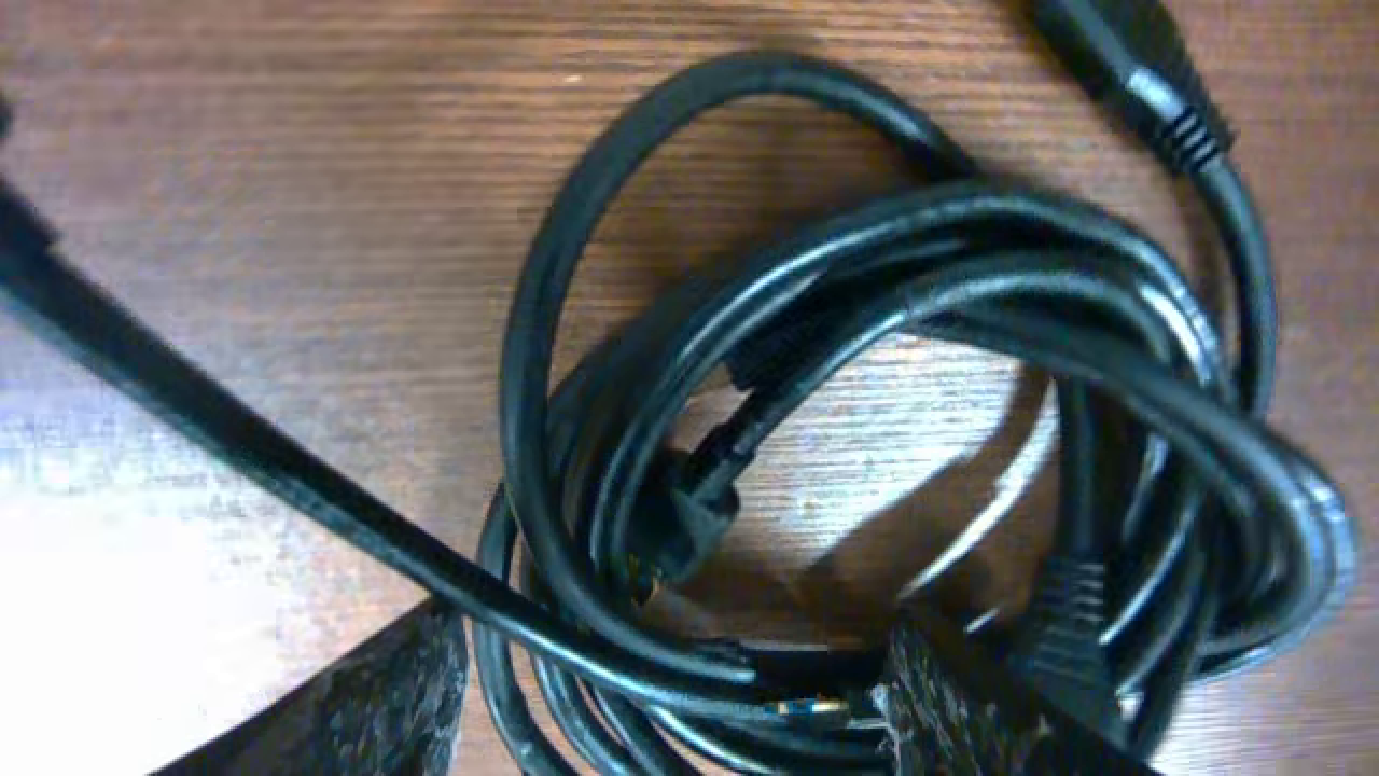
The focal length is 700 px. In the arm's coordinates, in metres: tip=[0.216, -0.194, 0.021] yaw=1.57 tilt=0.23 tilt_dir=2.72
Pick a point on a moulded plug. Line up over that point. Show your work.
Moulded plug: at (1121, 67)
Going straight down, the gripper lands at: (673, 565)
Offset right in the picture ≈ 0.069 m
Offset up in the picture ≈ 0.079 m
Picture right, in the arm's axes = (cos(yaw), sin(yaw)) = (cos(1.57), sin(1.57)) = (0.001, 1.000)
Picture up, in the arm's axes = (-sin(yaw), cos(yaw)) = (-1.000, 0.001)
Move = offset right · picture right + offset up · picture up = 0.069 · (0.001, 1.000) + 0.079 · (-1.000, 0.001) = (-0.079, 0.069) m
Target = tip + move = (0.216, -0.194) + (-0.079, 0.069) = (0.137, -0.125) m
Length of the move = √((-0.079)² + 0.069²) = 0.105 m
Lined up before moving (within 0.02 m)? 0.105 ≥ 0.02, so no
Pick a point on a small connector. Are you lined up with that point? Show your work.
Small connector: at (690, 507)
Going straight down, the gripper lands at: (673, 565)
Offset right in the picture ≈ 0.003 m
Offset up in the picture ≈ 0.010 m
Picture right, in the arm's axes = (cos(yaw), sin(yaw)) = (cos(1.57), sin(1.57)) = (0.001, 1.000)
Picture up, in the arm's axes = (-sin(yaw), cos(yaw)) = (-1.000, 0.001)
Move = offset right · picture right + offset up · picture up = 0.003 · (0.001, 1.000) + 0.010 · (-1.000, 0.001) = (-0.010, 0.003) m
Target = tip + move = (0.216, -0.194) + (-0.010, 0.003) = (0.206, -0.191) m
Length of the move = √((-0.010)² + 0.003²) = 0.010 m
Lined up (within 0.02 m)? 0.010 < 0.02, so yes
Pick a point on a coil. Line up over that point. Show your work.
Coil: at (862, 389)
Going straight down, the gripper lands at: (673, 565)
Offset right in the picture ≈ 0.035 m
Offset up in the picture ≈ 0.027 m
Picture right, in the arm's axes = (cos(yaw), sin(yaw)) = (cos(1.57), sin(1.57)) = (0.001, 1.000)
Picture up, in the arm's axes = (-sin(yaw), cos(yaw)) = (-1.000, 0.001)
Move = offset right · picture right + offset up · picture up = 0.035 · (0.001, 1.000) + 0.027 · (-1.000, 0.001) = (-0.027, 0.035) m
Target = tip + move = (0.216, -0.194) + (-0.027, 0.035) = (0.189, -0.159) m
Length of the move = √((-0.027)² + 0.035²) = 0.044 m
Lined up before moving (within 0.02 m)? 0.044 ≥ 0.02, so no
